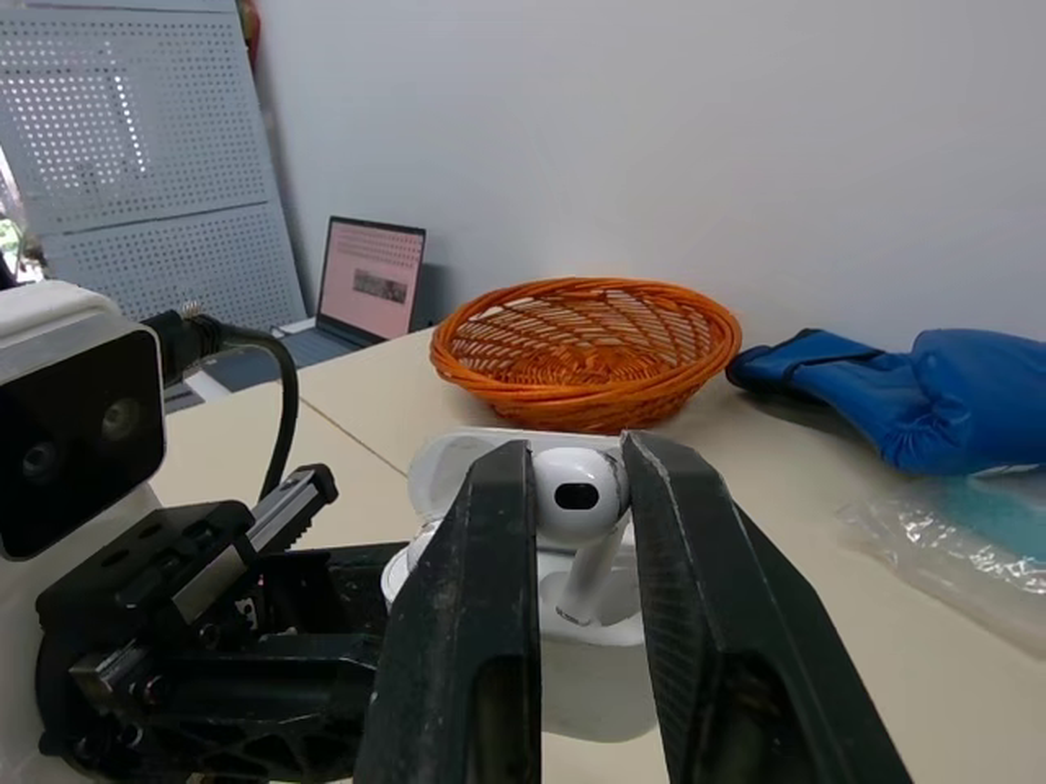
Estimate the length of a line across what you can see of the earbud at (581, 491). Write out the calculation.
Real size ≈ 1.4 cm
Edge pixels: (578, 448), (586, 542)
Size in the image = √((586 - 578)² + (542 - 448)²) = 94 px
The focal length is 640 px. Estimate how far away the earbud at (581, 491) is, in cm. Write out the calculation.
Depth = focal length × real size / size in the image = 640 × 1.4 / 94 = 9.5 cm
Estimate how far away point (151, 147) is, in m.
1.129
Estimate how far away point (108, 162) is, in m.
1.099
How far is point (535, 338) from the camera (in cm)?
65.9
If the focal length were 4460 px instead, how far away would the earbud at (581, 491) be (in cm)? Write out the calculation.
Depth = focal length × real size / size in the image = 4460 × 1.4 / 94 = 66.4 cm
